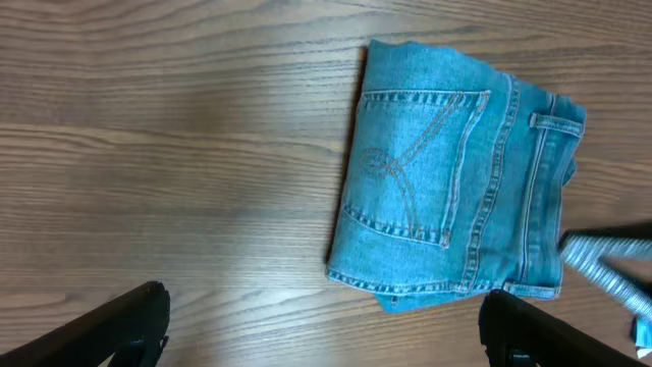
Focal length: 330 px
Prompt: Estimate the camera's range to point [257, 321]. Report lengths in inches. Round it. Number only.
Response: 14

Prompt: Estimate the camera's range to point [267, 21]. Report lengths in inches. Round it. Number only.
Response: 11

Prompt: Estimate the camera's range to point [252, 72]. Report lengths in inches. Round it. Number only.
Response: 12

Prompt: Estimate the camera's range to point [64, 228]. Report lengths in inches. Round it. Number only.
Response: 12

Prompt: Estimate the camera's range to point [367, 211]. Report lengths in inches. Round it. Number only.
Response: 12

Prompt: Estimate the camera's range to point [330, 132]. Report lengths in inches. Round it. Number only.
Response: 13

